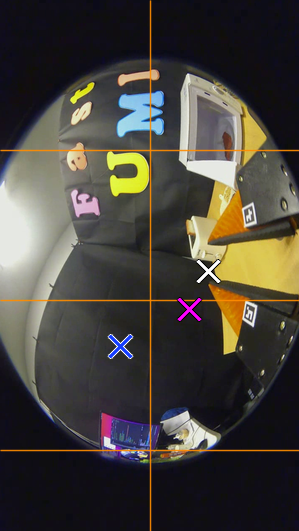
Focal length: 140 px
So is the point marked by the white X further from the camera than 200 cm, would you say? No.
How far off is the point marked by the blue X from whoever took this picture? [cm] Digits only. 69.4
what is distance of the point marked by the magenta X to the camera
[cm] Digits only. 80.9
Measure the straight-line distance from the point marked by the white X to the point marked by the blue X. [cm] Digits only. 86.9
